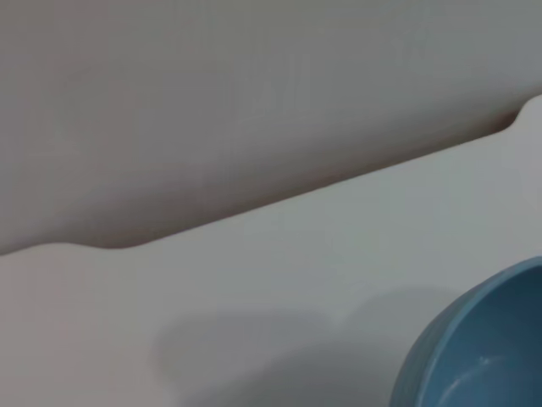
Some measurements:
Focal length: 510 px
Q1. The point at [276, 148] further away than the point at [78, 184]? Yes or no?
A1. yes

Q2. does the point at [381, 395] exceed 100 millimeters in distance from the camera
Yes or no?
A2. yes

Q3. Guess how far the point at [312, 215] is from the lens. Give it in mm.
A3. about 361 millimeters

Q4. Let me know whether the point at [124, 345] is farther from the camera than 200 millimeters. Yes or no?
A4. yes

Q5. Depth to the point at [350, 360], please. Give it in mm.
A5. about 295 millimeters

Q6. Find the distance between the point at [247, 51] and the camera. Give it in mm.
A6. about 294 millimeters

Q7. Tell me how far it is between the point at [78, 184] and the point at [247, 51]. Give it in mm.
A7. about 133 millimeters

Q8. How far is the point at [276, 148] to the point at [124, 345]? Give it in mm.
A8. about 169 millimeters

